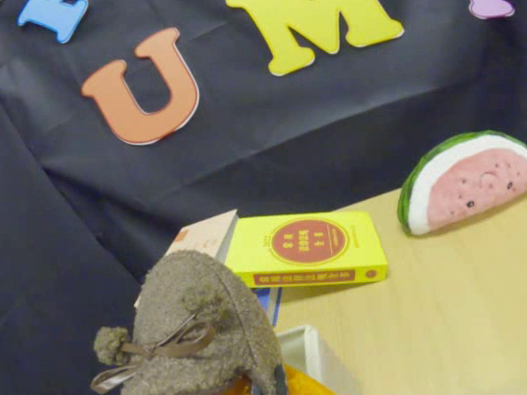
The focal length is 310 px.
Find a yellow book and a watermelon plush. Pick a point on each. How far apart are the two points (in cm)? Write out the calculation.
Yellow book: at (309, 247), depth ≈ 52.4 cm
Watermelon plush: at (481, 168), depth ≈ 45.1 cm
Difference in the image plane ≈ 33.9 cm
Depth difference = 52.4 − 45.1 = 7.3 cm
Total distance = √(difference in the image plane² + depth difference²) = √(33.9² + 7.3²) = 34.7 cm
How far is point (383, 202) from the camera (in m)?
0.72
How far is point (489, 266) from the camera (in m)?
0.41
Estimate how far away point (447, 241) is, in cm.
50.5
